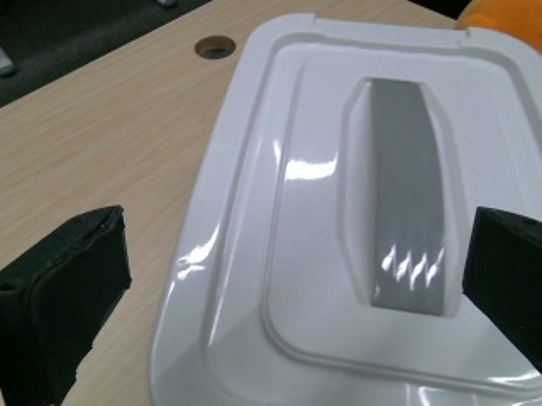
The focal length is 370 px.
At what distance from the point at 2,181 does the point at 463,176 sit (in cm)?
36.3

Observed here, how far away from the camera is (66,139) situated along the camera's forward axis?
0.35m

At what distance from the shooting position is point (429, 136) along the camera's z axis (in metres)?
0.17

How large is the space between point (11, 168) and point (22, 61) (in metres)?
1.44

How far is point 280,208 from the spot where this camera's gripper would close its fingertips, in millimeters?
42

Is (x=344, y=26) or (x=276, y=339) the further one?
(x=344, y=26)

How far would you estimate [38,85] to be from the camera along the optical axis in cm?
135.7

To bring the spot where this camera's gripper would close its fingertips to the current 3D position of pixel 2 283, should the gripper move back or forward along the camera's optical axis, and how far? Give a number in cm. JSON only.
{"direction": "back", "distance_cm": 5.6}

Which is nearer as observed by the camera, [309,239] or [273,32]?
[309,239]

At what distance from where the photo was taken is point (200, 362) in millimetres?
119

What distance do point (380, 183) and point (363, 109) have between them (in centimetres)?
5.2

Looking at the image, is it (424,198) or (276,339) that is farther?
(424,198)

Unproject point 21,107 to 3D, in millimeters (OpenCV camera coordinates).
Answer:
(-263, -101, 378)

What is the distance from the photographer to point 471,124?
18.7 centimetres

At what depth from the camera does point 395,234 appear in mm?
145

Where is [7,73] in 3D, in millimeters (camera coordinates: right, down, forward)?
(-1013, -498, 1379)

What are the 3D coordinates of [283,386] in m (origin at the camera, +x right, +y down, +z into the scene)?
(0.004, 0.059, 0.117)

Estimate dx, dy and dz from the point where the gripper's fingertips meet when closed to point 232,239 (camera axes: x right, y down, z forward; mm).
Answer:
(-22, 7, 32)

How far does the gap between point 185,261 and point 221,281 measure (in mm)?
15

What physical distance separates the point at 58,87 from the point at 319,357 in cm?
41.2

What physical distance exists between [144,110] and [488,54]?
0.997ft

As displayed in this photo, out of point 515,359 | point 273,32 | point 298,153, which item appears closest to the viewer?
point 515,359

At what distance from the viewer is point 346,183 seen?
0.534ft

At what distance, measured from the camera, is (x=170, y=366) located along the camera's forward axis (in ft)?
0.39

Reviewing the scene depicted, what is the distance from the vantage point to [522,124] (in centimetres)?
18.8

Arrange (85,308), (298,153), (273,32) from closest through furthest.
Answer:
(85,308), (298,153), (273,32)

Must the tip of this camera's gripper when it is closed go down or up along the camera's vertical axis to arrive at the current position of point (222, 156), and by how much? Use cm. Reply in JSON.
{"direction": "up", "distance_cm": 2.9}
